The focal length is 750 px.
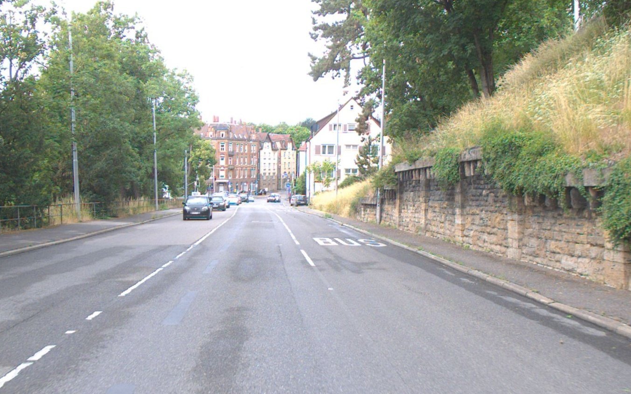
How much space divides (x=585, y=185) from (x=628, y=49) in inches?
271

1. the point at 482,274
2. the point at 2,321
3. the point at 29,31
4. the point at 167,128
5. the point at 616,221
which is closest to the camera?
the point at 2,321

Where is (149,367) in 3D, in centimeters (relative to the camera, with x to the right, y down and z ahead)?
(-146, 144, 657)

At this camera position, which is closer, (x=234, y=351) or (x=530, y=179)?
(x=234, y=351)

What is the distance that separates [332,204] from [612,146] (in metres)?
47.6

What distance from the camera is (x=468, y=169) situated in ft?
71.2

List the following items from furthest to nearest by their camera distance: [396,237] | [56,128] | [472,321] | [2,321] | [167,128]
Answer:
[167,128] → [56,128] → [396,237] → [472,321] → [2,321]

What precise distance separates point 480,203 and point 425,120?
1700cm

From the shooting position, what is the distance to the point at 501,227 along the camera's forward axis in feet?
62.8

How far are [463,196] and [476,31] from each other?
9.22 metres

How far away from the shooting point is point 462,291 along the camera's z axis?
12636 millimetres

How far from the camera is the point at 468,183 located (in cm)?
2241

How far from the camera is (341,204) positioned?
5688 cm

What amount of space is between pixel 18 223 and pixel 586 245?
22.5 meters

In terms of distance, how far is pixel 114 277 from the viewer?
13448 mm

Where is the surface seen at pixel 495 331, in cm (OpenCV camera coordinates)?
(211, 151, 894)

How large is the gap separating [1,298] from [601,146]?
1024 cm

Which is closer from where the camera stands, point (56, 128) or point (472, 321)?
point (472, 321)

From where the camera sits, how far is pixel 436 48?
29.4m

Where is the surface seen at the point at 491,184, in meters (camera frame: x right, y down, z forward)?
(4.66, -0.31, 20.22)

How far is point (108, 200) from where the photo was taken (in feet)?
142

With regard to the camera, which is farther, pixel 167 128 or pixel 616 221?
pixel 167 128

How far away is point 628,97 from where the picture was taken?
13.9m
